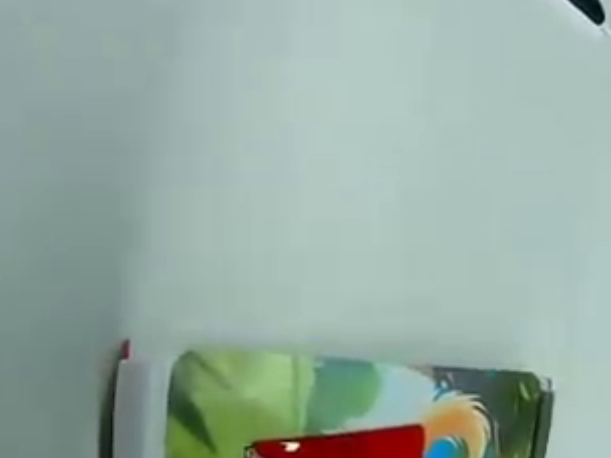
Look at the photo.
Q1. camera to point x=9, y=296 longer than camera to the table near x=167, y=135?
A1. No

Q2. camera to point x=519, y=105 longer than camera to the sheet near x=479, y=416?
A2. Yes

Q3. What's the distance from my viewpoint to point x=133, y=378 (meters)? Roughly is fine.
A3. 0.11 m

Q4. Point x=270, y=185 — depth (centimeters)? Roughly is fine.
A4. 15 cm

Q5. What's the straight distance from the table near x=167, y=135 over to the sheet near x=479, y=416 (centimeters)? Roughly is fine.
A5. 15 cm

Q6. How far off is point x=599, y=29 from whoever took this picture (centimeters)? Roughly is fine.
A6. 27 cm

